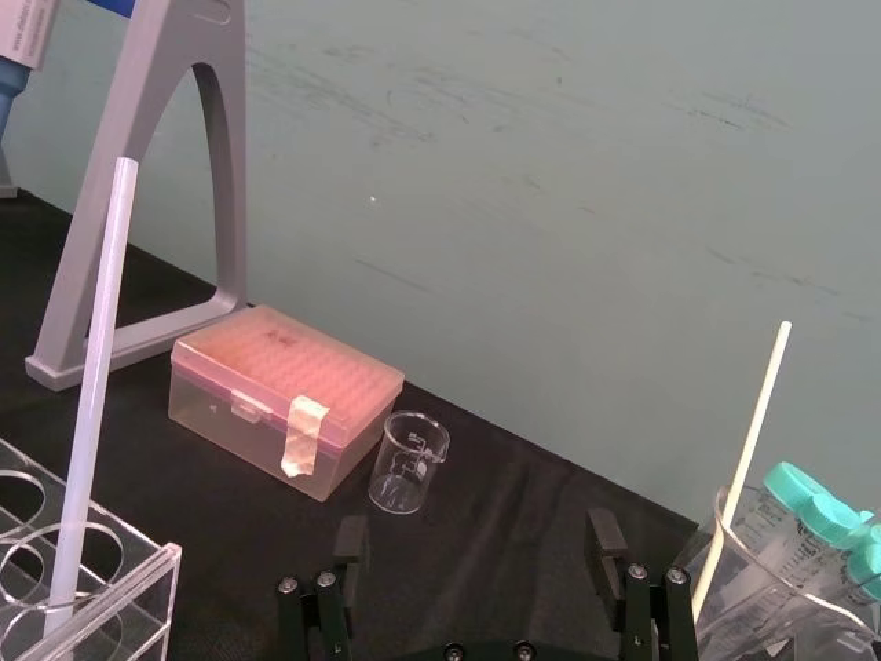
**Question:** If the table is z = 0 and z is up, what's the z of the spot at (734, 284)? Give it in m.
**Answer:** 0.130

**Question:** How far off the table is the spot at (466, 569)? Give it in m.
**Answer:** 0.000

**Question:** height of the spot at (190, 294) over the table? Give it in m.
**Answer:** 0.000

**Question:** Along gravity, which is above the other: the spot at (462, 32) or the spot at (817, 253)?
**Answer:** spot at (462, 32)

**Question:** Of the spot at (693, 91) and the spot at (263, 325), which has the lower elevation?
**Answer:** spot at (263, 325)

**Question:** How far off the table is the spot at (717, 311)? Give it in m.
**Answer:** 0.094

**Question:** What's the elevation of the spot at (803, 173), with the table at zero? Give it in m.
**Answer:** 0.257

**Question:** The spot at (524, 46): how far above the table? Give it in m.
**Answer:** 0.281

